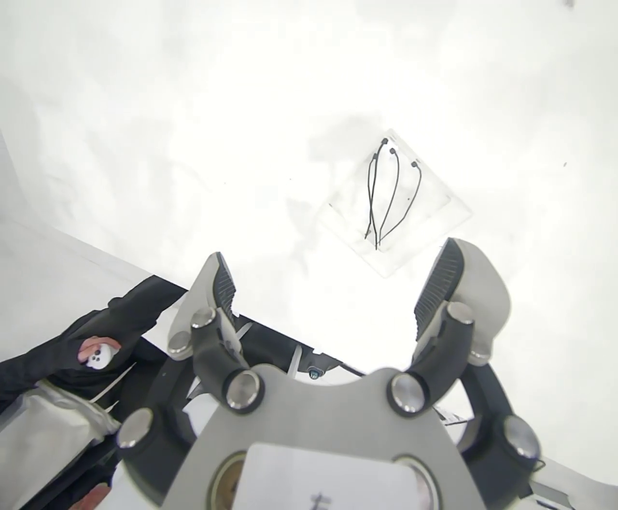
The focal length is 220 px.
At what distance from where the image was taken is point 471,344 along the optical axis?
0.071 meters

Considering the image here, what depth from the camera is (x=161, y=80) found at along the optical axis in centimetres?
20.8

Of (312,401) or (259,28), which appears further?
(259,28)

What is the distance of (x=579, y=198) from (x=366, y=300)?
0.701 feet

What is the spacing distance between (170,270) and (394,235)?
0.322 meters

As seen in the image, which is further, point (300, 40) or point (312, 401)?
point (300, 40)

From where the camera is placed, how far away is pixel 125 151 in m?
0.251

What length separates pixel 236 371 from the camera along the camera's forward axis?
6.6cm

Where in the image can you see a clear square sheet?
(434,192)

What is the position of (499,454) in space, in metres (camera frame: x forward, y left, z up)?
(0.057, -0.045, -0.057)

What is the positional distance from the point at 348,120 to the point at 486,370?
191 millimetres

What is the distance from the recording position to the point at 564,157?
0.168 meters

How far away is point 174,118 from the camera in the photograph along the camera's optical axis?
221 millimetres

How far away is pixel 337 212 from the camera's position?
227 millimetres

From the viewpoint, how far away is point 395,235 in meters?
0.224

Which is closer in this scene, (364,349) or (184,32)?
(184,32)

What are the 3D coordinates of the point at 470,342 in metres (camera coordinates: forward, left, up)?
(0.070, -0.047, -0.034)

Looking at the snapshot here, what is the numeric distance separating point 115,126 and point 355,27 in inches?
10.61
